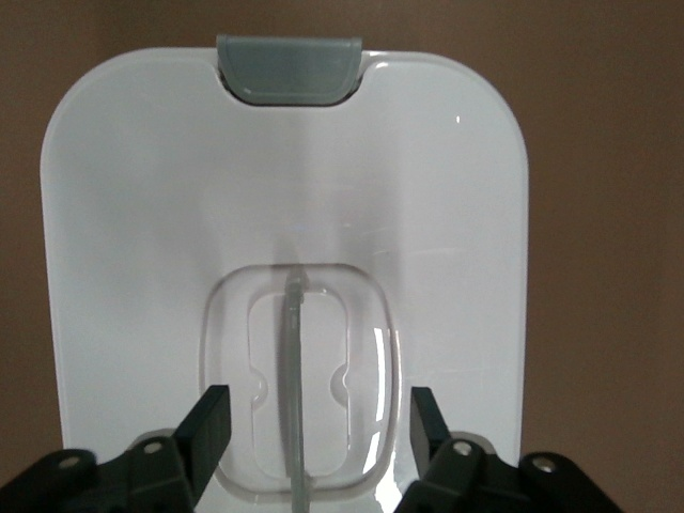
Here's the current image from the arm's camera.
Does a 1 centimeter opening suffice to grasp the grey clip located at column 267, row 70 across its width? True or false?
False

